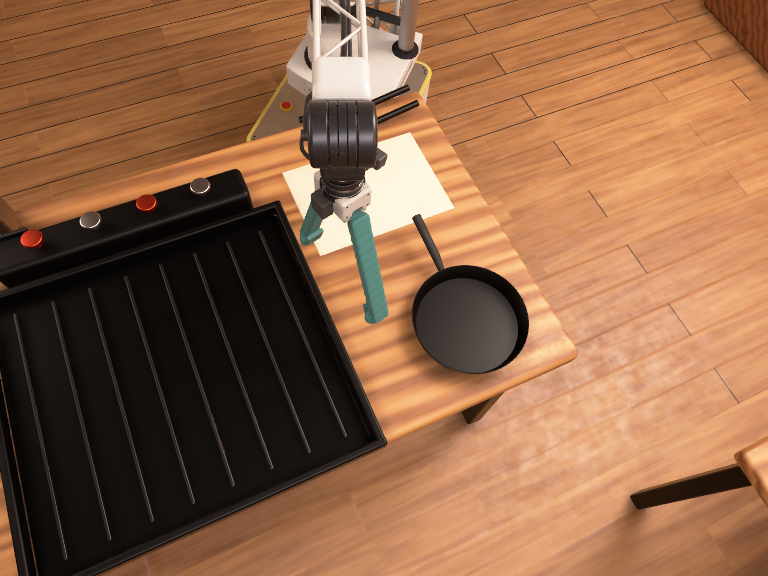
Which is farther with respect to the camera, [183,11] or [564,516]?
[183,11]

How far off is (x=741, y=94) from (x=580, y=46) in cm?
77.4

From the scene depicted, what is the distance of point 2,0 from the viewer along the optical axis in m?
2.708

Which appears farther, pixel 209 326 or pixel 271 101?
pixel 271 101

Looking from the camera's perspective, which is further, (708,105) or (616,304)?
(708,105)

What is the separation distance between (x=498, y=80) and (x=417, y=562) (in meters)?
2.042

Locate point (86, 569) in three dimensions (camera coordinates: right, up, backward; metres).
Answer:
(-0.516, -0.489, -1.016)

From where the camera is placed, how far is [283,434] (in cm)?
116.8

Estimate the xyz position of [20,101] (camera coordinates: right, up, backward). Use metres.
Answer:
(-1.527, 0.783, -2.458)

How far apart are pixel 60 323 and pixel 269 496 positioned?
22.92 inches

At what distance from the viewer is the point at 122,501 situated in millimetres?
1096

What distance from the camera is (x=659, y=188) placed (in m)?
2.464

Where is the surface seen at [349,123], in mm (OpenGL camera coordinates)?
(-44, 211, -751)

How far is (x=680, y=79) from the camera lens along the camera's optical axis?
2.754m

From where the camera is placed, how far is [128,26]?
2.685m

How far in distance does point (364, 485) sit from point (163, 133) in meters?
1.632

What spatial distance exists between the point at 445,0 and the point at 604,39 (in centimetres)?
79.8

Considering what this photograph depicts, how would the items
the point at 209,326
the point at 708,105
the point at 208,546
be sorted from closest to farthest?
1. the point at 209,326
2. the point at 208,546
3. the point at 708,105

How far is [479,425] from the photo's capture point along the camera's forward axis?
1976 millimetres

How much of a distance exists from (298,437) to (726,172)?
227.8 cm

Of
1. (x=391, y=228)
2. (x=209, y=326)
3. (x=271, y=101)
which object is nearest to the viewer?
(x=209, y=326)

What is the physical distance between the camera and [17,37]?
261.4 centimetres

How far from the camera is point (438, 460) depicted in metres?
1.917
